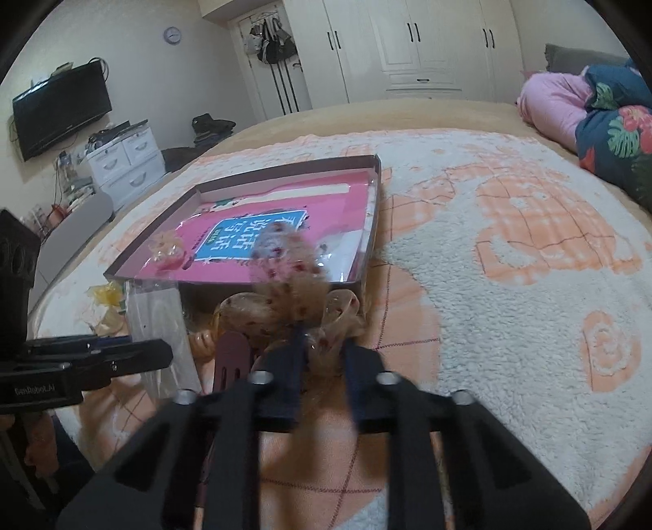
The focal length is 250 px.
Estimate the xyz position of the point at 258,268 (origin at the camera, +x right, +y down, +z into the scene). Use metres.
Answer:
(-0.036, 0.000, 0.133)

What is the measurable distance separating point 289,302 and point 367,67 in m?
2.731

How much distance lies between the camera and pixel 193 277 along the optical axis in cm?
23.3

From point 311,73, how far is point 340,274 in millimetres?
2794

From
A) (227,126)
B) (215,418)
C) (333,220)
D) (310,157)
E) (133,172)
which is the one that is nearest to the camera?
(215,418)

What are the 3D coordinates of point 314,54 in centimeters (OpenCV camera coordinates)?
(-9.3, -222.1, 188.4)

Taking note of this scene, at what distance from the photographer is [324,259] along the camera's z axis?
0.620ft

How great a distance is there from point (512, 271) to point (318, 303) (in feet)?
0.486

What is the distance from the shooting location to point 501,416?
8.3cm

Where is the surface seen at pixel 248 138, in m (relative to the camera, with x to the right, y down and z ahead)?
(-0.318, -0.547, 0.920)

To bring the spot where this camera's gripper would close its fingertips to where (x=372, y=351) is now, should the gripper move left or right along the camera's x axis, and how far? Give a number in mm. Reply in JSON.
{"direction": "right", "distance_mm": 19}

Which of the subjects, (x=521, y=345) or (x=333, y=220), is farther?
(x=333, y=220)

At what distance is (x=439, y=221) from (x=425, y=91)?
259.7 cm

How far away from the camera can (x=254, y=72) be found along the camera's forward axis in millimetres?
2524

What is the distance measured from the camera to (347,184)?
316 mm

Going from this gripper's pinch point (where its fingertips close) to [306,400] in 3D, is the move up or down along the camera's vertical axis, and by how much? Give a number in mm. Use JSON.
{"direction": "down", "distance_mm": 32}

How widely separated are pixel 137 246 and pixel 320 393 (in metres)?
0.312

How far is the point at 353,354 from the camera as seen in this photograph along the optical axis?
0.096 meters

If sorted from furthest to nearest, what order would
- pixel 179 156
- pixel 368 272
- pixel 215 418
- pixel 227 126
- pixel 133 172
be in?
pixel 227 126 → pixel 179 156 → pixel 133 172 → pixel 368 272 → pixel 215 418

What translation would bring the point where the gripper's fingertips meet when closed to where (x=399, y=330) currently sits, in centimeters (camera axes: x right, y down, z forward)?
(4.4, 0.1, 1.4)

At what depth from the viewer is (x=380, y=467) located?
0.277 feet

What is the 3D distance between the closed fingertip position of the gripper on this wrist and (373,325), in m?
0.038

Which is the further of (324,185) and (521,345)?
(324,185)

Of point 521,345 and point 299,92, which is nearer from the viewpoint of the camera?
point 521,345

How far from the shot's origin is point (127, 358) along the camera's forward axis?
0.326 ft

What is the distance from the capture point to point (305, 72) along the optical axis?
2.051 meters

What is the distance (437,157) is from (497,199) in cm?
14.6
